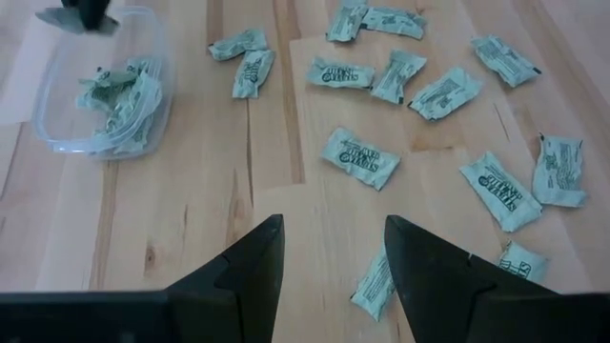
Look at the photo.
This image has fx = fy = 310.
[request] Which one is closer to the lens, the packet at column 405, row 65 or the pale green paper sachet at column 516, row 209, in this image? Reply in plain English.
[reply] It's the pale green paper sachet.
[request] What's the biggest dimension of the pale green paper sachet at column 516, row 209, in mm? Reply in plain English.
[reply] I'd guess 55 millimetres.
